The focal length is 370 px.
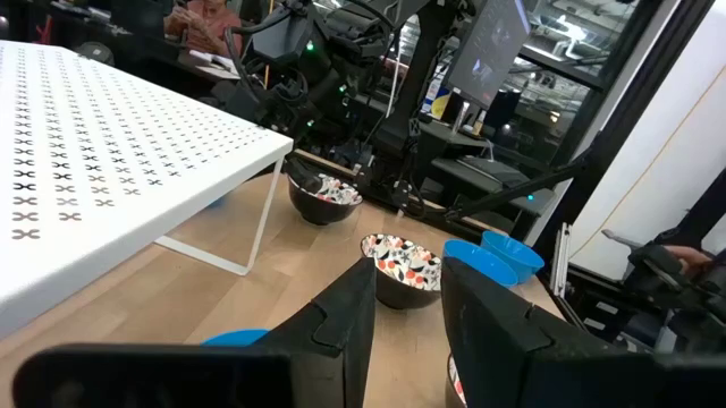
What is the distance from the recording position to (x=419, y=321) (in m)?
0.437

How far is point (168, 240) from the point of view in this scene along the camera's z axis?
397mm

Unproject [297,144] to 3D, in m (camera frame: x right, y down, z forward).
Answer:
(-0.095, -0.089, 0.512)

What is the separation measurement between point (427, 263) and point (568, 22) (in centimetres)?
319.5

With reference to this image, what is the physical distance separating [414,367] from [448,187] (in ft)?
2.792

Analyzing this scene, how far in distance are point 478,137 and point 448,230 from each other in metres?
0.903

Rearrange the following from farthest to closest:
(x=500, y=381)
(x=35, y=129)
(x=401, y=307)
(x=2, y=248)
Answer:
(x=401, y=307), (x=35, y=129), (x=2, y=248), (x=500, y=381)

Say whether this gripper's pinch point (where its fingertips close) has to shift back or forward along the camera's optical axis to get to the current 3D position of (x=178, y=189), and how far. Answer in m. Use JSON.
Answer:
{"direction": "forward", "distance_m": 0.069}

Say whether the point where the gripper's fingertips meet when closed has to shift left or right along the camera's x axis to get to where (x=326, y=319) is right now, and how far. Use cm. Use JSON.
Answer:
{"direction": "left", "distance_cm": 1.7}

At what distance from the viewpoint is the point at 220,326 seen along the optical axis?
31.5 centimetres

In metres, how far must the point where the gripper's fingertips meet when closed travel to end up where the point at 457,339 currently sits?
0.028

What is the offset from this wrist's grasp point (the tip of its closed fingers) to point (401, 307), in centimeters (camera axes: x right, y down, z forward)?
(2.9, 9.3, 30.4)

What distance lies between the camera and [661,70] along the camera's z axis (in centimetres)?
64.5

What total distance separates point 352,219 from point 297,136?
22.7 cm

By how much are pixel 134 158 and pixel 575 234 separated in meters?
0.866

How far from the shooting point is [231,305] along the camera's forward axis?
34.5 cm

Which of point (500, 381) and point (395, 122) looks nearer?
point (500, 381)

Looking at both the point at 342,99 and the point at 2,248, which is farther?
the point at 342,99

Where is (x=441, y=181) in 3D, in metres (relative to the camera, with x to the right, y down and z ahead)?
(0.238, -0.084, 1.161)

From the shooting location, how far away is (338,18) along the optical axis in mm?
451

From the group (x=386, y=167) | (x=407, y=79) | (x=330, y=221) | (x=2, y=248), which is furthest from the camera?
(x=386, y=167)

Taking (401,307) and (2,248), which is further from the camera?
(401,307)

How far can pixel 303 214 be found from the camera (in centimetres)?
55.6

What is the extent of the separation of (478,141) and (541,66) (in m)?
1.798

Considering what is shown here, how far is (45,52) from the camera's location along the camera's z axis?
30.5 centimetres

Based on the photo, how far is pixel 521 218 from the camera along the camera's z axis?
1044mm

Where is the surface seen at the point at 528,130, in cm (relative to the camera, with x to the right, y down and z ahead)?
(131.2, -63.0, 296.9)
